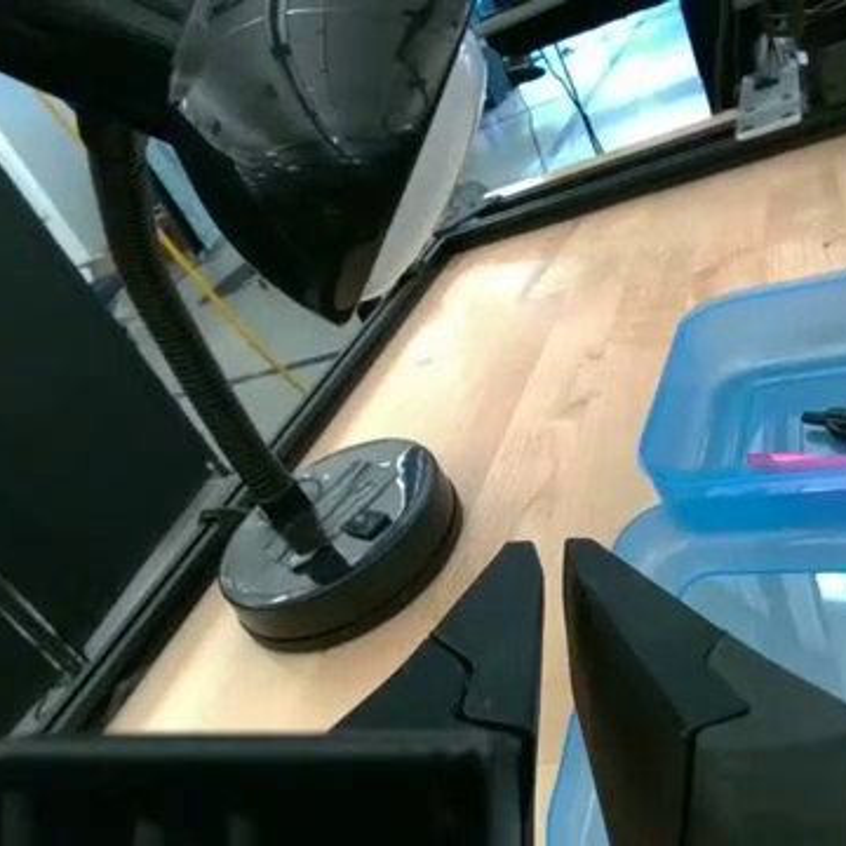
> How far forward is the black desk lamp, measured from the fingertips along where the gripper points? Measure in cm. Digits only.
16
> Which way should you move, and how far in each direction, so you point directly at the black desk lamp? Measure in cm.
7 left, 8 up
